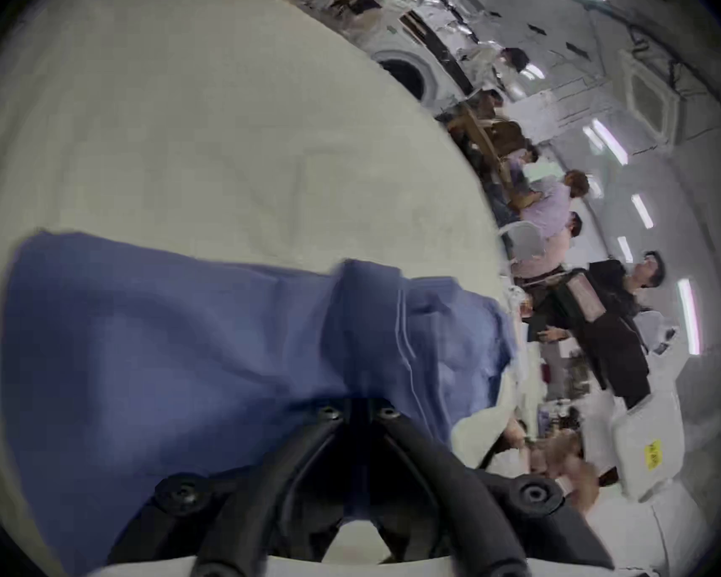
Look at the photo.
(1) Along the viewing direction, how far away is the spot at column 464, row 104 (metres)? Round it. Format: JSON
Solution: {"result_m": 0.99}
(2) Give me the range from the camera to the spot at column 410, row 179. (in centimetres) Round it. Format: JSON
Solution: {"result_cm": 31}
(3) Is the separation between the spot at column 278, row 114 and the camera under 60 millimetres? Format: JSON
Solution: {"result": false}
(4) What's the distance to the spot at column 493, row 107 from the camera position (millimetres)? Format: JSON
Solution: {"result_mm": 1215}
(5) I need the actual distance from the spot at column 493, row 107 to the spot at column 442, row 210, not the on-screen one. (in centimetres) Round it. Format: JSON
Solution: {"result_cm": 163}
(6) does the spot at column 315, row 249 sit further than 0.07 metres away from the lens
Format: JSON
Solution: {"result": true}
